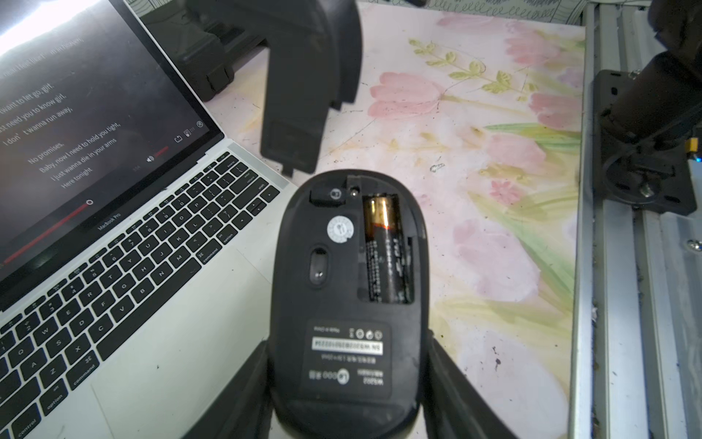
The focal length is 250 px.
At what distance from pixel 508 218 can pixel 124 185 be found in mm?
395

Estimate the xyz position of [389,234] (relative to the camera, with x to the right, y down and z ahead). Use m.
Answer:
(0.017, 0.008, 0.095)

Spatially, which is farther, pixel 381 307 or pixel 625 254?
pixel 625 254

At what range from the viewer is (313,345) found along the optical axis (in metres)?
0.080

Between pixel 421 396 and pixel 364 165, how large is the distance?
23.4 centimetres

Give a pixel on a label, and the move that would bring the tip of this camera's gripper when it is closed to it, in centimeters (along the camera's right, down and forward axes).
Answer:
(349, 346), offset (0.1, -1.0, -1.6)

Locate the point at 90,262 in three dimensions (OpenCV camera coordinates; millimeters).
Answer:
(-250, 45, 240)

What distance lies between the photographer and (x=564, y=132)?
0.285 meters

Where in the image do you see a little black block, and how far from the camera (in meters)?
(323, 194), 0.099 meters

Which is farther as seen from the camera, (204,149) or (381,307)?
(204,149)

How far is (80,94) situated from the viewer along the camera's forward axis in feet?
0.756

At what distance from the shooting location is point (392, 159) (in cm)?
28.7

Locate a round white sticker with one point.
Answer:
(340, 229)

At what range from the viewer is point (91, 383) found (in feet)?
0.614

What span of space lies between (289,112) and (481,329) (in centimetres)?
20.4

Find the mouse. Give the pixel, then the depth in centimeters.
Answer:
[349,304], 8.4 centimeters

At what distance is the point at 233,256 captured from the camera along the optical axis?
231mm

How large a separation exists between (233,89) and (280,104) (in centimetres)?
38.6

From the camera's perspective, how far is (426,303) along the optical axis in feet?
0.281

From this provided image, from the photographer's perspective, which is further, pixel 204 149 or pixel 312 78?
pixel 204 149

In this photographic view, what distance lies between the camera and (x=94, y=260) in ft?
0.791
